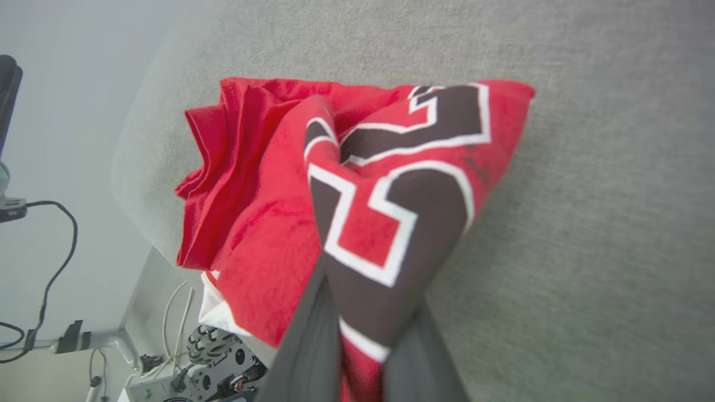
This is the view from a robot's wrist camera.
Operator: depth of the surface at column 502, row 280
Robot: About 4.7 inches.
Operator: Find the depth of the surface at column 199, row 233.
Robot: About 6.5 inches.
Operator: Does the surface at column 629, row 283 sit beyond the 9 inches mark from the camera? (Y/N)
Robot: N.
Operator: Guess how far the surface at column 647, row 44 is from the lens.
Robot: About 4.3 inches.
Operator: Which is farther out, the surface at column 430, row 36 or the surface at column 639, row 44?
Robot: The surface at column 430, row 36.
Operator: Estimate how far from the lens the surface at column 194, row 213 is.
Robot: About 7.0 inches.
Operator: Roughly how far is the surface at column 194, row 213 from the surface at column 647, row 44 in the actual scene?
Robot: About 10.0 inches.
